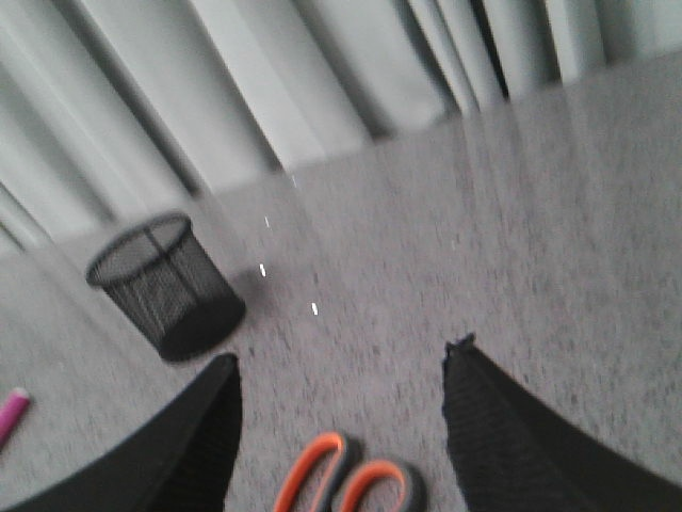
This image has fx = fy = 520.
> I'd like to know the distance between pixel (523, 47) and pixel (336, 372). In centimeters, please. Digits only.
43.5
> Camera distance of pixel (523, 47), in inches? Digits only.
22.9
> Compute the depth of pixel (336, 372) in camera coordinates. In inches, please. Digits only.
13.6
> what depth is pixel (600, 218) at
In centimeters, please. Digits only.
36.2
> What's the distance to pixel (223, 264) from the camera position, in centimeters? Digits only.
54.1
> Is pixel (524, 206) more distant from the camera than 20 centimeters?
yes
